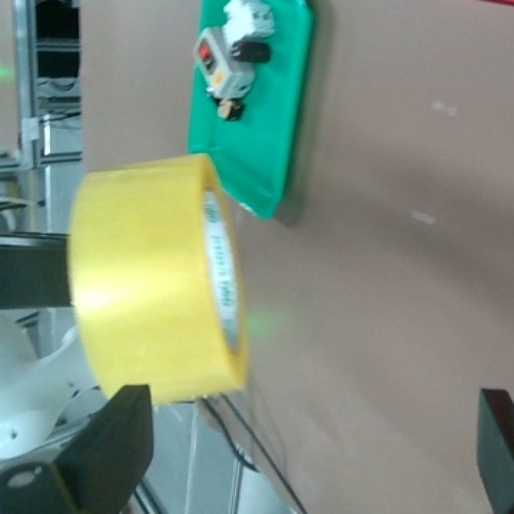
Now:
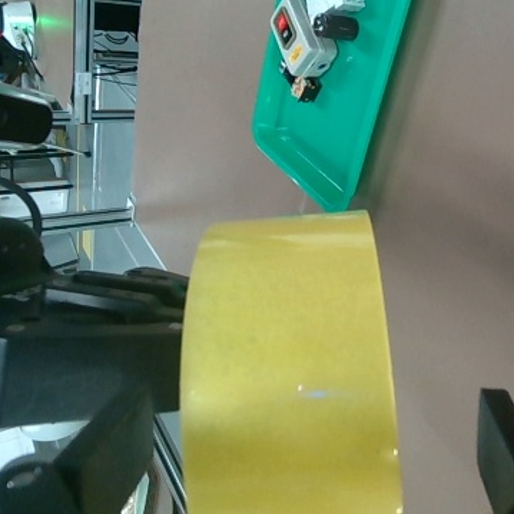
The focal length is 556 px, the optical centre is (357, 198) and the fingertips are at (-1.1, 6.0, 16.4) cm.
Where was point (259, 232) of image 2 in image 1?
[125, 171]
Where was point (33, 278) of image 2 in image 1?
out of view
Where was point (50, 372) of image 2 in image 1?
out of view
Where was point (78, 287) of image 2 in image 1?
[11, 239]
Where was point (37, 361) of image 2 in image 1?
out of view
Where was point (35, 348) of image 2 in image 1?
out of view
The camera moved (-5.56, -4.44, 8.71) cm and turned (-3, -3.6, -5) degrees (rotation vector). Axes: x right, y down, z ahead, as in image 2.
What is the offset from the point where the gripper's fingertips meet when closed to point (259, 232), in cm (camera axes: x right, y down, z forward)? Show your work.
Match in image 1: (125, 171)
Lens distortion: small
With the camera's turn undone = (125, 171) rotated by (3, 3.6, 5) degrees = (168, 124)
Parallax in y = 124 - 232 = -108 px
Pixels from centre = 124 - 198 = -74 px
Depth = (focal length * move down - pixels from centre * move ahead) / parallax = (556 * (-4.44) - (-74) * 8.71) / (-108) = (-2468.64 - (-644.54)) / (-108) = -1824.1 / (-108) = 16.9 cm
Right of the camera = (x - centre x) * depth / focal length = (259 - 357) * 16.9 / 556 = -3.0 cm
Down from the camera = (y - centre y) * depth / focal length = (232 - 198) * 16.9 / 556 = 1.0 cm
Offset = (right, down, depth) - fingertips = (-3.0, 1.0, 16.9) - (-1.1, 6.0, 16.4) = (-1.9, -5.0, 0.5) cm
Would closing now pinch that exact spot? no
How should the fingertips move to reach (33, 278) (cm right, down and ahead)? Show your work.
Match in image 1: out of view, so can't triangulate
Depth by eye: about 22.3 cm
Right of the camera = (x - centre x) * depth / focal length = (33 - 357) * 22.3 / 556 = -13.0 cm
Down from the camera = (y - centre y) * depth / focal length = (278 - 198) * 22.3 / 556 = 3.2 cm
Offset = (right, down, depth) - fingertips = (-13.0, 3.2, 22.3) - (-1.1, 6.0, 16.4) = (-11.9, -2.8, 5.9) cm
Would closing now pinch that exact spot? no
